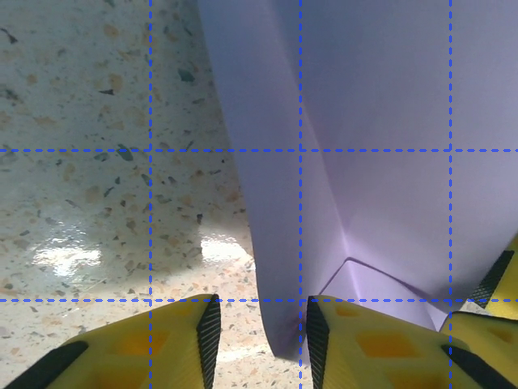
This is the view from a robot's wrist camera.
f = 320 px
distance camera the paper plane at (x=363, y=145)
11.0 cm.
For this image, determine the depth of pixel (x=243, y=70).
8.8 cm.
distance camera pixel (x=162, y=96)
8.3 cm.
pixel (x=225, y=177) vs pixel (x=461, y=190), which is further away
Pixel (x=461, y=190).
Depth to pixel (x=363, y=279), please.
13.3 cm.
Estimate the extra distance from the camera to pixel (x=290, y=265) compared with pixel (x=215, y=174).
2.1 cm.
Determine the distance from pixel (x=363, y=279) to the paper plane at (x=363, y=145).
5.9 cm.
